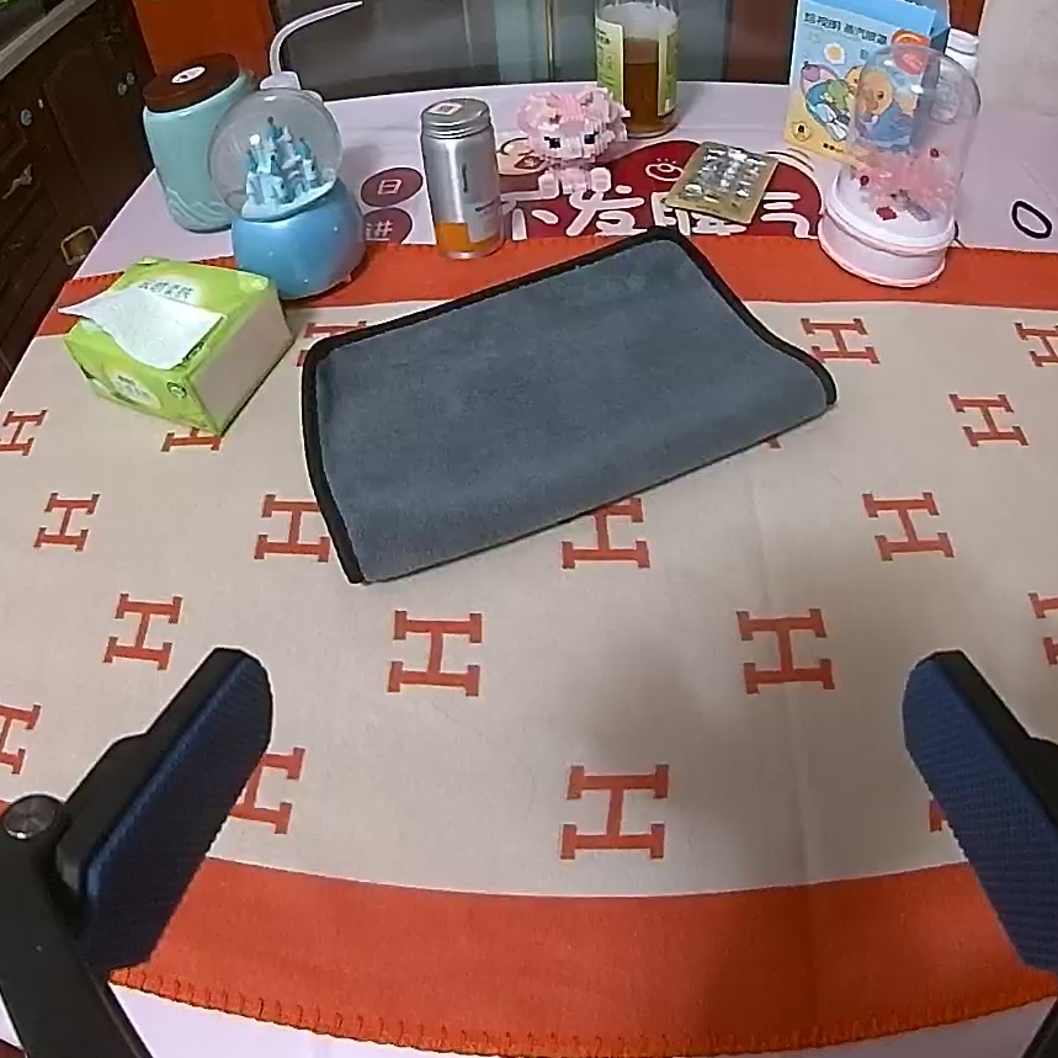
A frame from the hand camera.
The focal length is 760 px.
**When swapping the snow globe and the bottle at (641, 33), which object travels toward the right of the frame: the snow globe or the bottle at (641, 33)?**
the snow globe

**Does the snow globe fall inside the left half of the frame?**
yes

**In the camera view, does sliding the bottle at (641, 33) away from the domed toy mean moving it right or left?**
left

